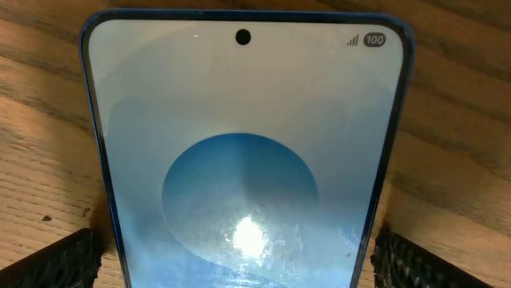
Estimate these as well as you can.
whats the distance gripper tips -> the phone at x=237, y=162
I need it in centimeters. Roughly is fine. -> Approximately 4 cm.
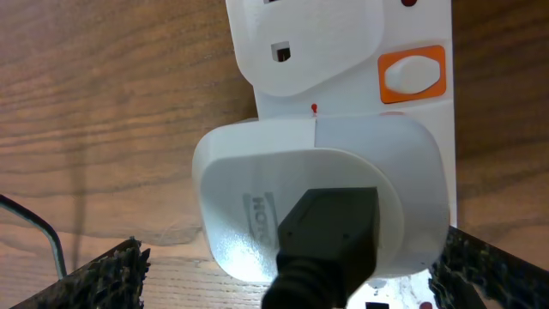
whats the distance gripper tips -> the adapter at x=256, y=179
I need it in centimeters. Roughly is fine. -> Approximately 4 cm.
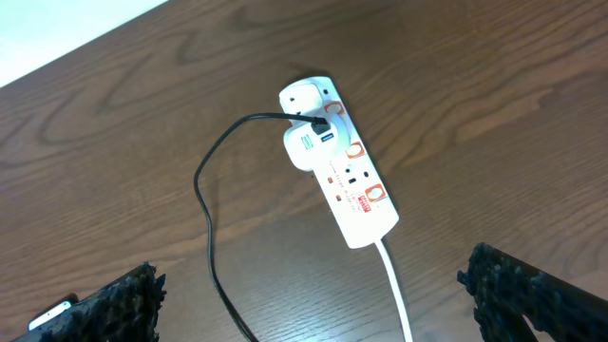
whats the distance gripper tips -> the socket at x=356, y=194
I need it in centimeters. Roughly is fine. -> Approximately 26 cm.
